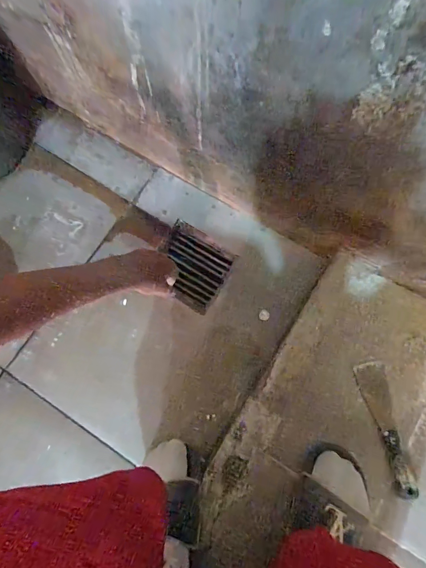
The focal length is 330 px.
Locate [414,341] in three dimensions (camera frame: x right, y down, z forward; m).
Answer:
(0.345, 0.098, 0.567)

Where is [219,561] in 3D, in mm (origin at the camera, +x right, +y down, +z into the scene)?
(9, 401, 479)

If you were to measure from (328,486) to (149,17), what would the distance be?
659 mm

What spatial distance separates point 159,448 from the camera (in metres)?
0.58

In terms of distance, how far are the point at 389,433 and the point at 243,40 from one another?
58.0 centimetres

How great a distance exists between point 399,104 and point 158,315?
1.641ft

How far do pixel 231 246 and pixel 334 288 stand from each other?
22.3 cm

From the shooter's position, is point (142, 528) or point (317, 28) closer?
point (317, 28)

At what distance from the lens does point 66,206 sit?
68.6 cm

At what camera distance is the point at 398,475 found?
1.681ft

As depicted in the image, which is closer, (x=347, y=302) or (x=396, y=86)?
(x=396, y=86)

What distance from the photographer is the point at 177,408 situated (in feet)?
1.99

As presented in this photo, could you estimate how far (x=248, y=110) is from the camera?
41.2cm

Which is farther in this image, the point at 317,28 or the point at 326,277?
the point at 326,277

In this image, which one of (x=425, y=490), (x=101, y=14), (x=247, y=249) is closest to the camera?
(x=101, y=14)

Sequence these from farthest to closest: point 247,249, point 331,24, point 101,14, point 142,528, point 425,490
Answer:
point 247,249 > point 425,490 > point 101,14 > point 142,528 > point 331,24

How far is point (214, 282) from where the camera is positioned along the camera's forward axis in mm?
677

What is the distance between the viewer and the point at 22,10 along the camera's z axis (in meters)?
0.50

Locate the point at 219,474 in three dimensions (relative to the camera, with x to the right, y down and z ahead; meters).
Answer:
(0.011, 0.307, 0.537)

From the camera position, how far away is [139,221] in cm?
69.1

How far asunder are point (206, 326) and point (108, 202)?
0.33 m

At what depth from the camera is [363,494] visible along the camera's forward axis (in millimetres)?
491

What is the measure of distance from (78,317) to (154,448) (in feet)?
0.92
